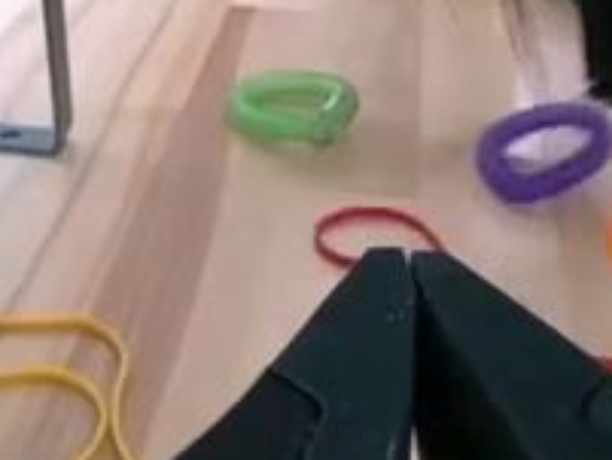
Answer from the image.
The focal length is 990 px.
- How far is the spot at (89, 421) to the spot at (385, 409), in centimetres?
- 19.4 cm.
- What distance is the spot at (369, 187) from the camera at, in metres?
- 0.346 m.
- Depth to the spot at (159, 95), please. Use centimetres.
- 39.0 cm.
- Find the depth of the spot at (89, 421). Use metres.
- 0.252 m.
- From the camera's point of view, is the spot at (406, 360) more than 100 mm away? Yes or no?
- No.
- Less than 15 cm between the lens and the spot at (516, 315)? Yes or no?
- Yes.
